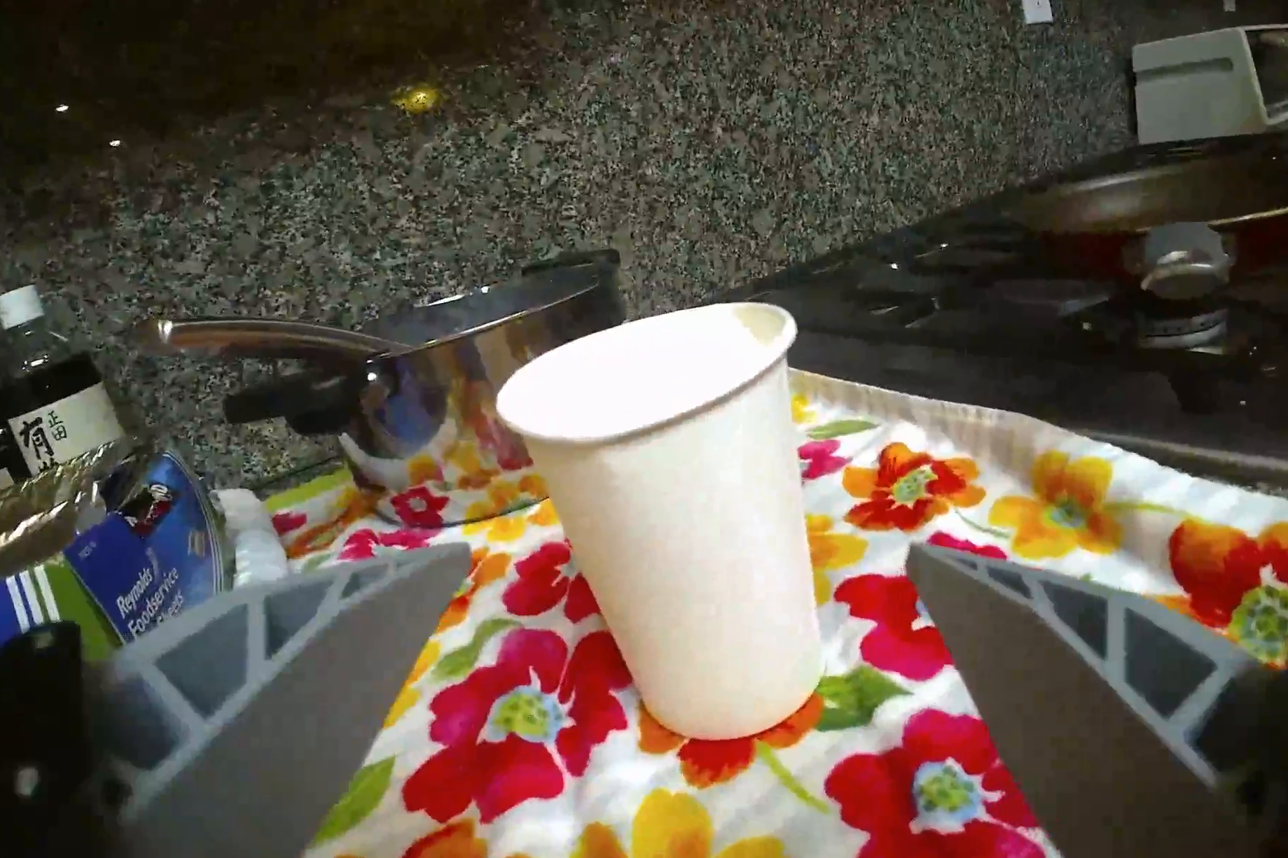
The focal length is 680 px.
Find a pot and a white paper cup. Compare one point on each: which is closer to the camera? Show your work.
Pot: at (403, 389), depth ≈ 33.1 cm
White paper cup: at (652, 423), depth ≈ 14.3 cm
Depths: 14.3 < 33.1
Closer to the camera: white paper cup
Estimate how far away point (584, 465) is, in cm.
15.0
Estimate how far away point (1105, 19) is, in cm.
102.7
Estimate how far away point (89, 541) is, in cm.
21.0
